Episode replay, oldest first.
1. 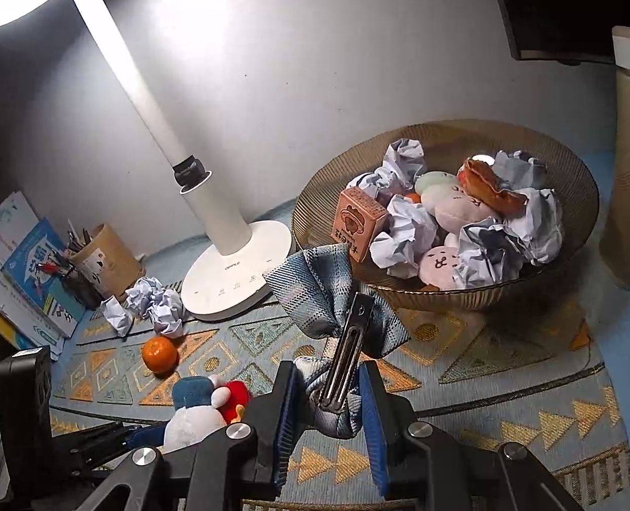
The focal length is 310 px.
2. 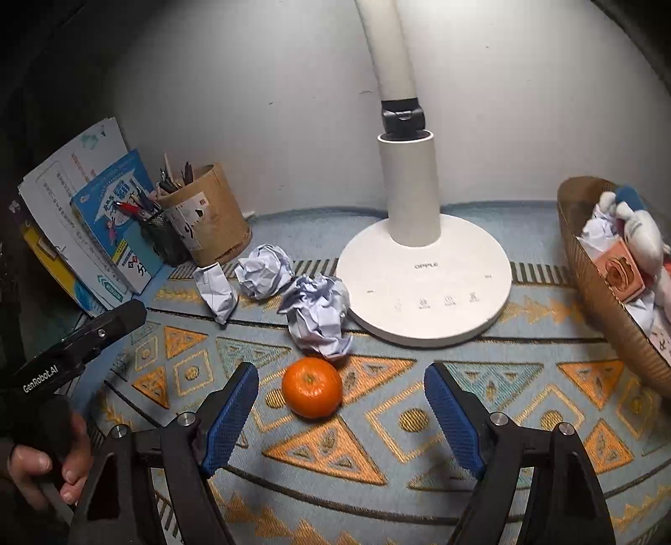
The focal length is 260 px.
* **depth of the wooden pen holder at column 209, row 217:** 27.8 centimetres
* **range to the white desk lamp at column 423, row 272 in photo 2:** 20.8 centimetres
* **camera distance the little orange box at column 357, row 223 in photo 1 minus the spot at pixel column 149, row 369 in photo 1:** -5.3 centimetres
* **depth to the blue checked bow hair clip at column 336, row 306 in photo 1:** 12.7 centimetres
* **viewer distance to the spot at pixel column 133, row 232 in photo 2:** 32.2 centimetres
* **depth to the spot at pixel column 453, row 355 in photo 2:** 17.1 centimetres
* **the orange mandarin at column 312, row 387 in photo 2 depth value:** 15.0 centimetres
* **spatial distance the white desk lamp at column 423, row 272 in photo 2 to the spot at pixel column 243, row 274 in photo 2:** 16.7 centimetres
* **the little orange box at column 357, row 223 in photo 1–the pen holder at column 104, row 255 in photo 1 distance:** 41.6 centimetres
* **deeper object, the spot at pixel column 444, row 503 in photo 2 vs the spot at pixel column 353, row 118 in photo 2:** the spot at pixel column 353, row 118 in photo 2
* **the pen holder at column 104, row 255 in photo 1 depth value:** 43.3 centimetres
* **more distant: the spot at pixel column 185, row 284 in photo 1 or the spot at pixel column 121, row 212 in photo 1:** the spot at pixel column 121, row 212 in photo 1
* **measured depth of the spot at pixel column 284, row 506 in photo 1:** 15.8 centimetres
